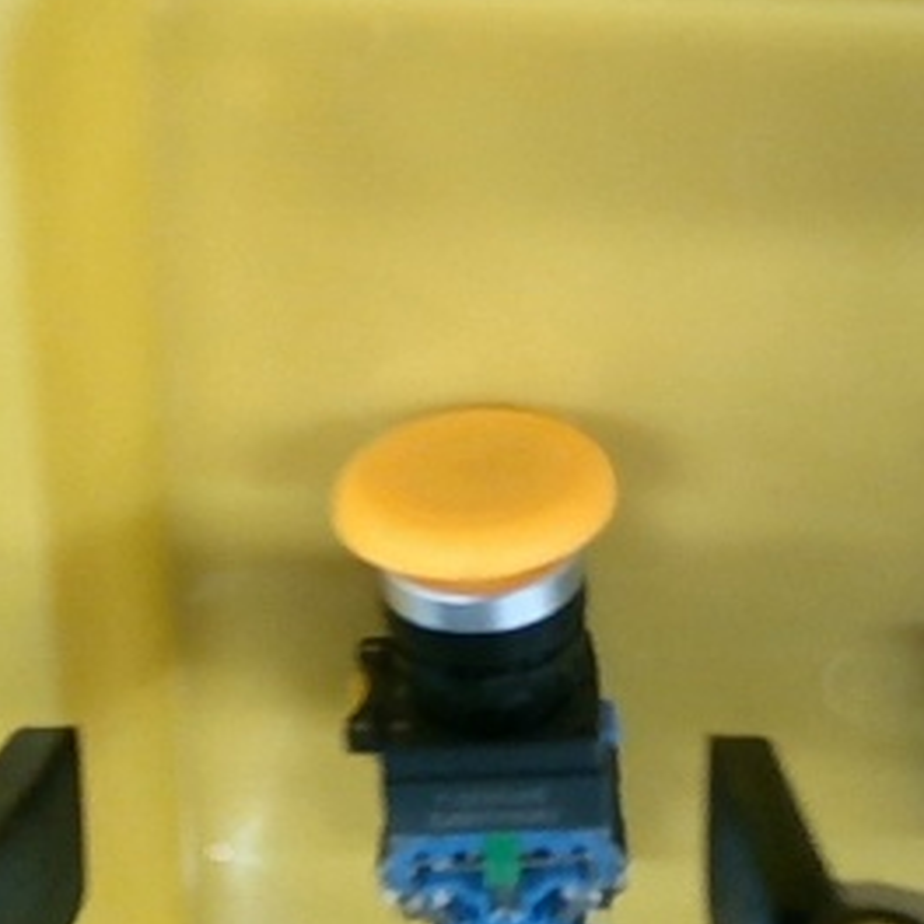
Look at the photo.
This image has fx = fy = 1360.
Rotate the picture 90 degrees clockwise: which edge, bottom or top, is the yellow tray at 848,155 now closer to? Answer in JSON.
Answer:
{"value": "bottom"}
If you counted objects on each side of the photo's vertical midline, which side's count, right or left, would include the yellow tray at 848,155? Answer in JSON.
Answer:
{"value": "right"}
